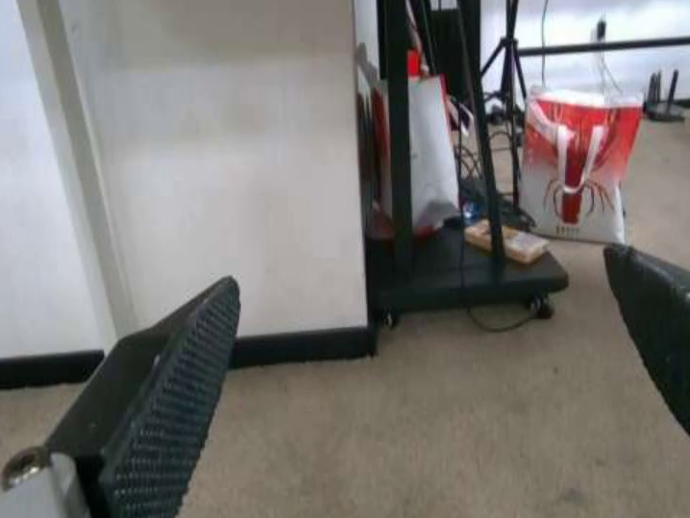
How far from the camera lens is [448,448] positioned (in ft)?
2.333

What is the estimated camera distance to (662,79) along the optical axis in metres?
2.741

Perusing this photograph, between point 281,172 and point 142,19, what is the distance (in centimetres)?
28.3

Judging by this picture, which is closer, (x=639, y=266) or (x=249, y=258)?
(x=639, y=266)

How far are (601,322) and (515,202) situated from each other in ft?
1.568

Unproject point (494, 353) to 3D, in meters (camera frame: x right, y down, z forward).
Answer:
(0.291, 0.138, 0.894)

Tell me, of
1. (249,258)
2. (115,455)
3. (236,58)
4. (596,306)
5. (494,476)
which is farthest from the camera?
(596,306)

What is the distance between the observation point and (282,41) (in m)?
0.773

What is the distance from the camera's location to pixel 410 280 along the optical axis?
99.6cm

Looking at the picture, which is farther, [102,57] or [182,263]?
[182,263]

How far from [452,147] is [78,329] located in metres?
0.824

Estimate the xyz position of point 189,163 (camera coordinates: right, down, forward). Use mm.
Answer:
(-265, -123, 831)

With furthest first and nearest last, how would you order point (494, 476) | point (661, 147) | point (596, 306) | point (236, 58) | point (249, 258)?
point (661, 147)
point (596, 306)
point (249, 258)
point (236, 58)
point (494, 476)

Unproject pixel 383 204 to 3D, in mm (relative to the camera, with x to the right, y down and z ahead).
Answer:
(97, -97, 1129)

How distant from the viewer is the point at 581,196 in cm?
123.5

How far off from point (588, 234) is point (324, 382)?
85.0 centimetres

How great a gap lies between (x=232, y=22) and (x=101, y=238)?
33.8cm

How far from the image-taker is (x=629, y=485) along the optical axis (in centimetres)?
61.3

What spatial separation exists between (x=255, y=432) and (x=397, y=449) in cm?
23.5

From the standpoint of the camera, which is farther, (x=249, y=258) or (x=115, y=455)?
(x=249, y=258)

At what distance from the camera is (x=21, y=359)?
0.943 meters

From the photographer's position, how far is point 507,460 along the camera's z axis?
67.6 cm

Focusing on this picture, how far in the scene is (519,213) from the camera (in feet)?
4.191
